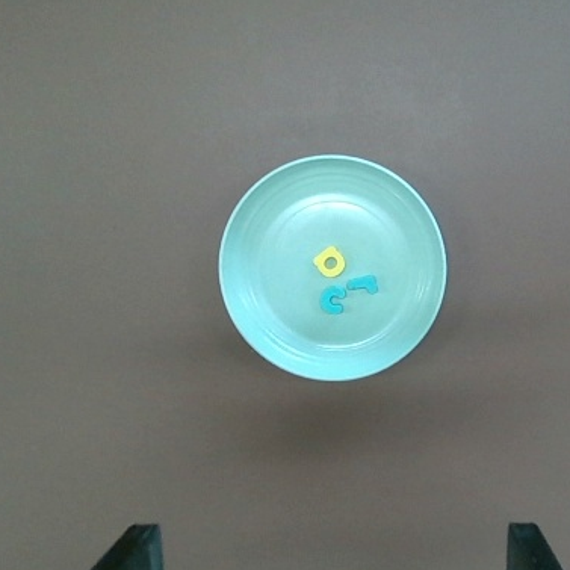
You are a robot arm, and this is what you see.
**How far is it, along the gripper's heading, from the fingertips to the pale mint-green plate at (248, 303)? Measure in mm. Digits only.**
367

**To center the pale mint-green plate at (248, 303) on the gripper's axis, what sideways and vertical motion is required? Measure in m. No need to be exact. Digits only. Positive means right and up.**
(-0.10, 0.04)

